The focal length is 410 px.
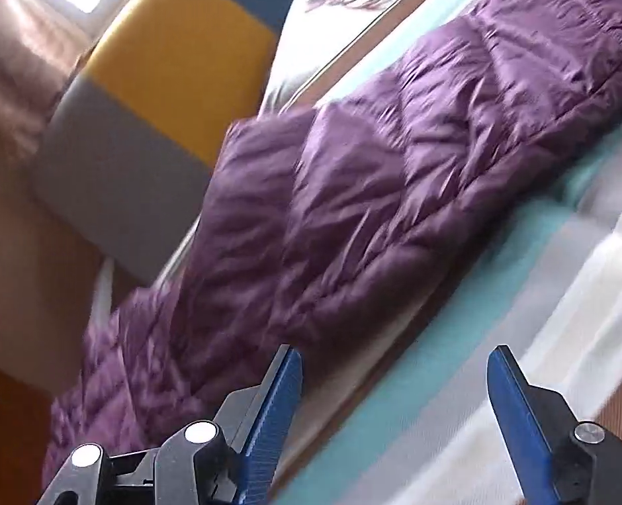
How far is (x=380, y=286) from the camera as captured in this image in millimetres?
157

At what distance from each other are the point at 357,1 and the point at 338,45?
10.7 cm

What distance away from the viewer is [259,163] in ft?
0.685

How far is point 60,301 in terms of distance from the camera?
1.363m

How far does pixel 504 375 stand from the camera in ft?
0.289

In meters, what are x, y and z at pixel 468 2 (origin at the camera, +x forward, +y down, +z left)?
(0.246, -0.189, -0.108)

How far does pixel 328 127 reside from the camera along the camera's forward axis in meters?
0.207

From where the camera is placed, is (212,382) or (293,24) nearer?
(212,382)

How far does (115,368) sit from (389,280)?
0.303m

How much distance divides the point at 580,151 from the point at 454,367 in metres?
0.096

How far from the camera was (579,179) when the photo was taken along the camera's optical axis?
0.399 ft

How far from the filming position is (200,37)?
3.000ft

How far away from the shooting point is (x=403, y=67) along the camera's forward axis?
0.681 feet

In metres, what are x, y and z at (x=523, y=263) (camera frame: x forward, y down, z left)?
(0.125, 0.004, -0.072)

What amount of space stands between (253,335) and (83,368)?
0.346 metres

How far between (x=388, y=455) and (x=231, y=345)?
0.090 meters

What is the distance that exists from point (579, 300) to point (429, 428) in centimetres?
6.4

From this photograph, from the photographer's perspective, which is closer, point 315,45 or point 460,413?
point 460,413

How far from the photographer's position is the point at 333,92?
0.304 metres

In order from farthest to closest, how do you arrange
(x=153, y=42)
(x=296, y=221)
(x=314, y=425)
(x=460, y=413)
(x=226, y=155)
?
(x=153, y=42) → (x=226, y=155) → (x=296, y=221) → (x=314, y=425) → (x=460, y=413)

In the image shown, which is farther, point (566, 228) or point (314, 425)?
point (314, 425)

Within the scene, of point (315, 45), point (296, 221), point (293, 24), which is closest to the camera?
point (296, 221)

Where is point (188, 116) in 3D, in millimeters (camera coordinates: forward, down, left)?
(973, -342, 324)
